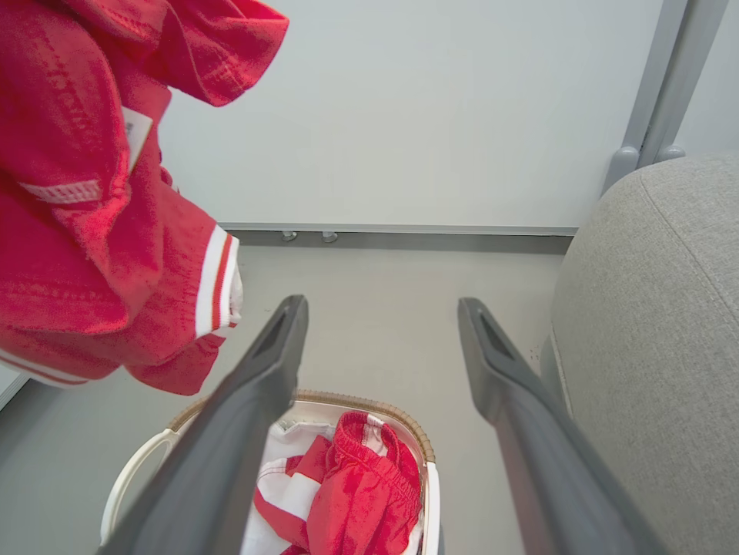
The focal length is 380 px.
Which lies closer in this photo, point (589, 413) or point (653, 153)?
point (589, 413)

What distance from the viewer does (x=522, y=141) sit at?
1.956 ft

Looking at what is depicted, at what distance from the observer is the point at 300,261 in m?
0.81

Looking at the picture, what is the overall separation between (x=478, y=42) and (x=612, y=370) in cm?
46.0

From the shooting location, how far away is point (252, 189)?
0.74 m

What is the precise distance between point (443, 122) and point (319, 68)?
21.0 cm

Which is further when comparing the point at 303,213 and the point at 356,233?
the point at 356,233

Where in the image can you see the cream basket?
(369, 401)

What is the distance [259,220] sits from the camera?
791 millimetres

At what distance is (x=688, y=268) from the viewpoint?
0.26 m

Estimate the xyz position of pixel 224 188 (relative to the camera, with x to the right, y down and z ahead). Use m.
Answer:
(-0.291, -0.179, 0.753)

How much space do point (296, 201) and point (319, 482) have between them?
0.52 m

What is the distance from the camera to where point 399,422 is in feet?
1.23

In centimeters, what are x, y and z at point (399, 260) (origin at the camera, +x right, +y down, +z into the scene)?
(6.1, -3.6, 77.3)

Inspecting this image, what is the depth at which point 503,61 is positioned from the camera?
52.8cm

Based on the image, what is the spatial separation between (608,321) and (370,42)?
48.4 cm

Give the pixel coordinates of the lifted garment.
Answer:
(31, 193)

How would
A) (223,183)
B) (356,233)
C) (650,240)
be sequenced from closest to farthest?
(650,240) < (223,183) < (356,233)

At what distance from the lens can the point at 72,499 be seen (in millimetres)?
485
